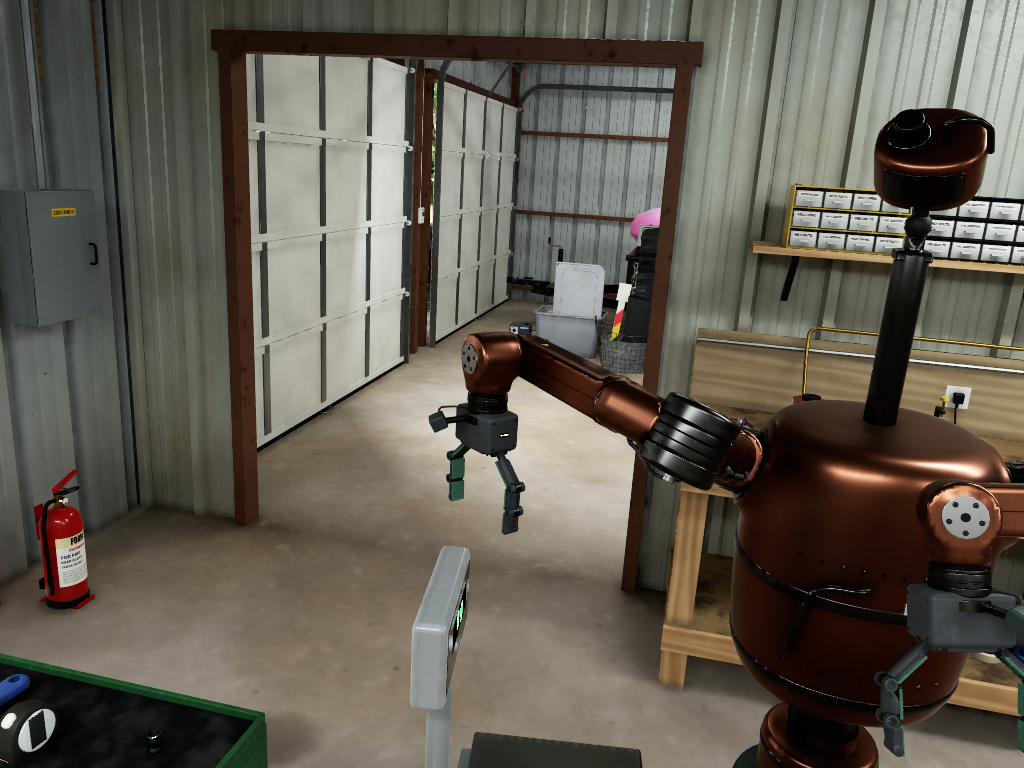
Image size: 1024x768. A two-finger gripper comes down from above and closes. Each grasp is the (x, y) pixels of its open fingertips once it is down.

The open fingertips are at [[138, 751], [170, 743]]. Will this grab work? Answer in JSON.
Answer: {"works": true}

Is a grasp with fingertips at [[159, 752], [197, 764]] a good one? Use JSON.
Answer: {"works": false, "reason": "finger_hits_object"}

